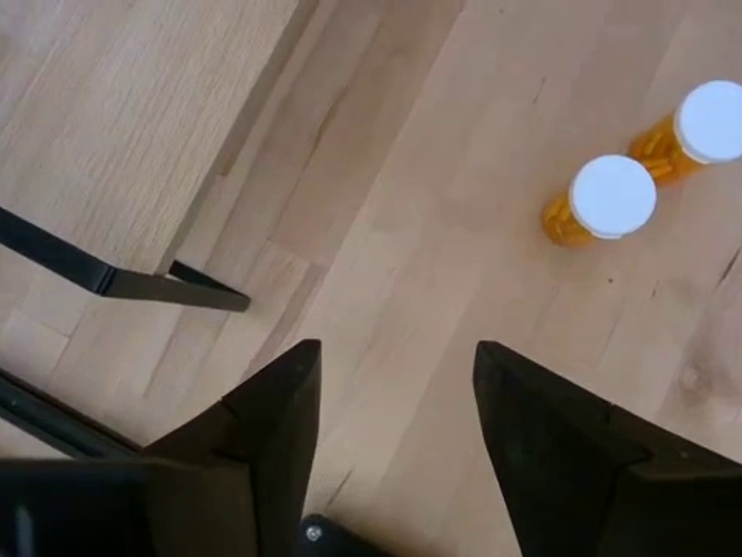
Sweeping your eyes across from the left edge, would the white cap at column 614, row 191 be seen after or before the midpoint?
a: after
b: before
a: after
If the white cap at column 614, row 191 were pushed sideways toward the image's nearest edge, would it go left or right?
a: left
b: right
b: right
